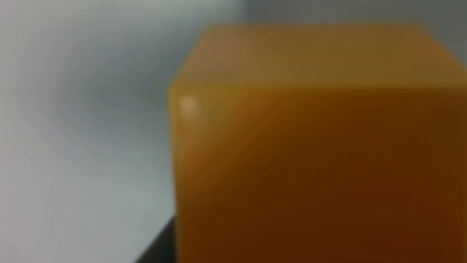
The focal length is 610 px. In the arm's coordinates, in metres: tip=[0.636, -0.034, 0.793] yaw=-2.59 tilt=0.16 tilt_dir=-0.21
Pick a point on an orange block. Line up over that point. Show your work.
Orange block: pixel (324, 140)
Going straight down, the gripper lands at: (298, 235)
Offset right in the picture: about 0.005 m
Offset up in the picture: about 0.031 m
Picture right, in the arm's axes = (cos(yaw), sin(yaw)) = (cos(-2.59), sin(-2.59)) = (-0.852, -0.524)
Picture up, in the arm's axes = (-sin(yaw), cos(yaw)) = (0.524, -0.852)
Move = offset right * picture right + offset up * picture up = 0.005 * (-0.852, -0.524) + 0.031 * (0.524, -0.852) = (0.012, -0.029) m
Target = tip + move = (0.636, -0.034) + (0.012, -0.029) = (0.648, -0.063) m
Length of the move = sqrt(0.012^2 + (-0.029)^2) = 0.031 m
Lined up before the move (within 0.02 m)? 0.031 >= 0.02, so no
